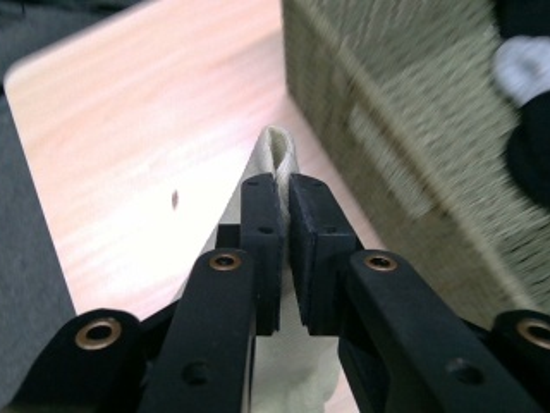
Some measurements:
Depth-wise, how much farther is the spot at (145, 135) than the spot at (425, 329)? Answer in mm. -> 279mm farther.
Report the depth value at the spot at (57, 123). Answer in mm. -> It's 348mm away.
Along the viewing direction, how far away is the spot at (341, 105)? Answer in mm. -> It's 248mm away.
What's the depth of the spot at (196, 300) in this frame? Answer in mm. -> Around 65mm.
Checking: how far is the spot at (243, 78) from my camera right now? Answer in mm. -> 352mm.
What is the distance between the spot at (425, 329) and the spot at (57, 123), measured point to point? Answer in mm. -> My estimate is 384mm.
Under 700mm from the camera, the spot at (50, 286)? Answer yes or no. -> no
